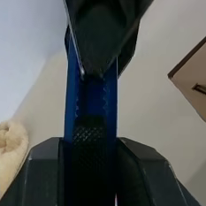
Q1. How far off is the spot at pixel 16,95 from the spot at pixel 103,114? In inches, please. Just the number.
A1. 28.2

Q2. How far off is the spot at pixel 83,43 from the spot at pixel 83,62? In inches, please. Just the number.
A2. 0.2

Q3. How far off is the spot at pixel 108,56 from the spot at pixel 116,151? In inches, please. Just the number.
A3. 1.0

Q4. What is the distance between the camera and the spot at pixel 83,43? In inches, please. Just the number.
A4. 3.6

